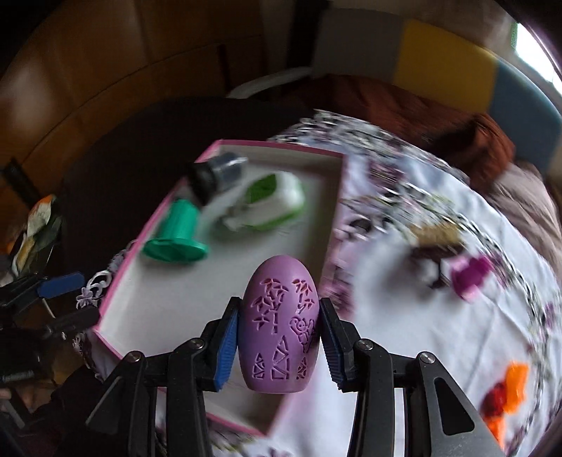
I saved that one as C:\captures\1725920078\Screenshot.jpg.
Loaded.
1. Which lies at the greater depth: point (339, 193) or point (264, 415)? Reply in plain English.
Point (339, 193) is the more distant one.
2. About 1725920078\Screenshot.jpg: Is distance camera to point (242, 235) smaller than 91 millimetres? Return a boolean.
False
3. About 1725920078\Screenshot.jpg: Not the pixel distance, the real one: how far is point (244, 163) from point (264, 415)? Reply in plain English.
It comes to 261 millimetres.
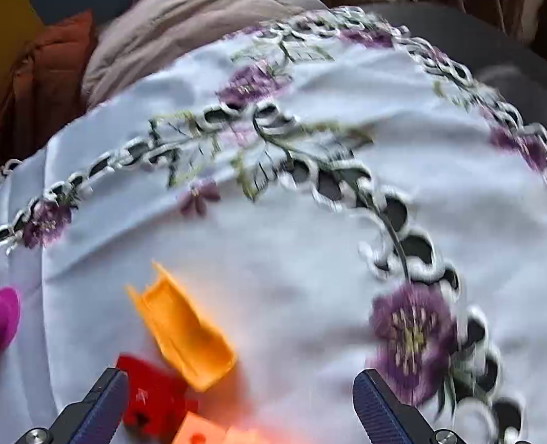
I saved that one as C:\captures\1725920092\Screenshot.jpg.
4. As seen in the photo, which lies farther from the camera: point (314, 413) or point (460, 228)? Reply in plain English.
Point (460, 228), it's more distant.
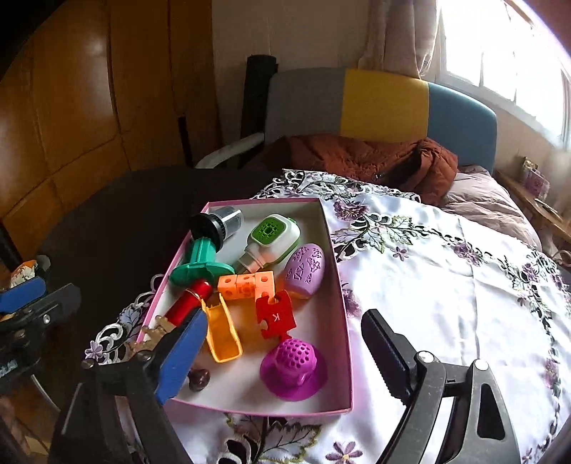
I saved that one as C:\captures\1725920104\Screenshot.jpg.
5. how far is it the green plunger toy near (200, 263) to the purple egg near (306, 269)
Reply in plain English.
Around 114 millimetres.
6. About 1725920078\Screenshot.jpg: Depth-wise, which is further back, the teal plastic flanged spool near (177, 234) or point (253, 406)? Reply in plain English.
I think the teal plastic flanged spool near (177, 234).
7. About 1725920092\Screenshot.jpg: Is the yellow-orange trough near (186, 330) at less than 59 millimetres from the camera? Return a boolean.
False
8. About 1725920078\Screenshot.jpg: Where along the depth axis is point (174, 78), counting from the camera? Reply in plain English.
The depth is 699 millimetres.
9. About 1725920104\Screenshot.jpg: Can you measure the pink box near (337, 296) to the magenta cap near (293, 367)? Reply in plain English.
90 millimetres or so.
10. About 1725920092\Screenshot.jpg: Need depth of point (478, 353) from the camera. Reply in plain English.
I'd estimate 121 millimetres.
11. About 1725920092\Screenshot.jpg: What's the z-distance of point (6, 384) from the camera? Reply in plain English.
The camera is 144 millimetres from point (6, 384).
